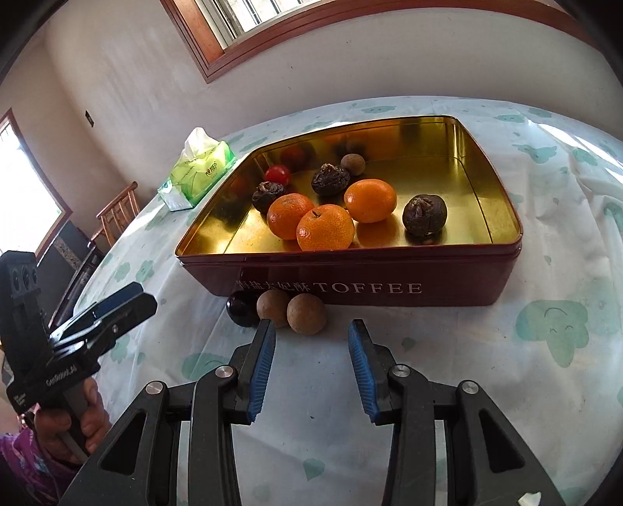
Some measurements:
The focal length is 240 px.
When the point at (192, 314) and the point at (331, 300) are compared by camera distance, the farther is the point at (192, 314).
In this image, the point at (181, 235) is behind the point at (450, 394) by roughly 241 mm.
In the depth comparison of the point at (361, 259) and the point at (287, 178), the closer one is the point at (361, 259).
